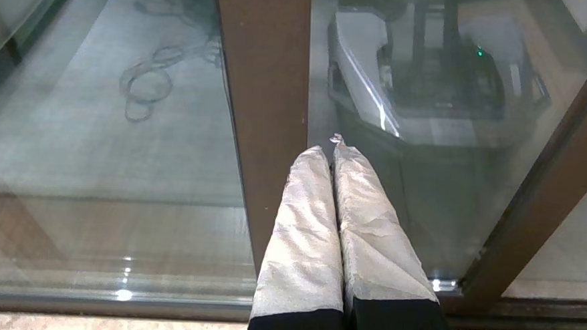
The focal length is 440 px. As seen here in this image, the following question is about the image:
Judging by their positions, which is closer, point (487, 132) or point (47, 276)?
point (487, 132)

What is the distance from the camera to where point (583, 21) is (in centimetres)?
46.5

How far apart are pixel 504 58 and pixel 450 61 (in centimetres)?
5.9

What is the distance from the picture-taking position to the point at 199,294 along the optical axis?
40.79 inches

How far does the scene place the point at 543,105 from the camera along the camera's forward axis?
0.567m

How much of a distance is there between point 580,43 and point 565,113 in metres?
0.122

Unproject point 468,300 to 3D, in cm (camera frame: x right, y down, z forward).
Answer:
(40.5, 31.4, 99.7)

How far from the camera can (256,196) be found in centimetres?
60.4

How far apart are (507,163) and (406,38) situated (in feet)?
1.037

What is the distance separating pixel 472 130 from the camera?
599 mm

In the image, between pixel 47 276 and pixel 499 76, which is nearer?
pixel 499 76

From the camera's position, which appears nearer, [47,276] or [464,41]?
[464,41]

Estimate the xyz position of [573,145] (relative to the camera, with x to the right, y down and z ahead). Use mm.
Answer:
(380, -27, 595)

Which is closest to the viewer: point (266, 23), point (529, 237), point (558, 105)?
point (266, 23)

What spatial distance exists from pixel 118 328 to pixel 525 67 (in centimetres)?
100.0

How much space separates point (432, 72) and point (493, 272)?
590mm

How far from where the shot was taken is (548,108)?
0.570 m

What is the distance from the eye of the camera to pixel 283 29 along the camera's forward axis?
39.1 centimetres

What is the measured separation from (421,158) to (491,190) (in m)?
0.168

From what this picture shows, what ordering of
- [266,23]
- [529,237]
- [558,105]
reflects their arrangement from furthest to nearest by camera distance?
[529,237] → [558,105] → [266,23]

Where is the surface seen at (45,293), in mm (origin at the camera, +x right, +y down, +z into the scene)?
(-617, 319, 1056)

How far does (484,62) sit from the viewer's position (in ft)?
1.670

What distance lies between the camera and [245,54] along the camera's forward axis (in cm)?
41.3
